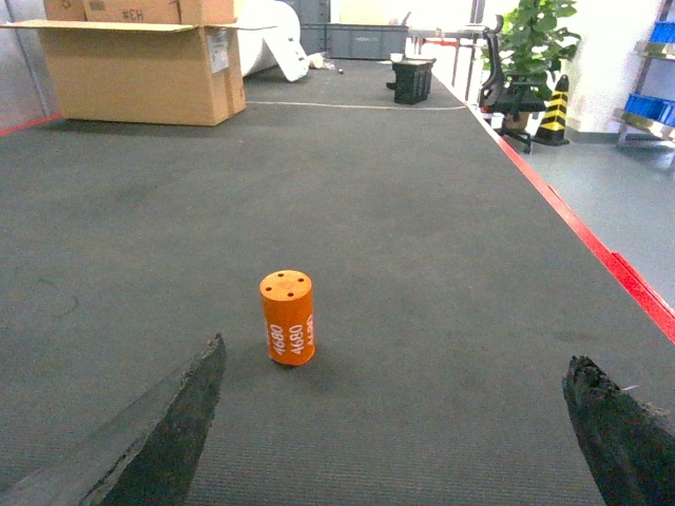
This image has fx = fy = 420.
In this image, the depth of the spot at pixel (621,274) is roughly 21.8 inches.
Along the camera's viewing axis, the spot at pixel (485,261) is 22.5 inches out.
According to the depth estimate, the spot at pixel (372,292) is 19.7 inches from the camera.
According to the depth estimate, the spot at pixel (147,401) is 3.1 inches from the camera.
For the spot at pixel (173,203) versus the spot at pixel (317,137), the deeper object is the spot at pixel (317,137).
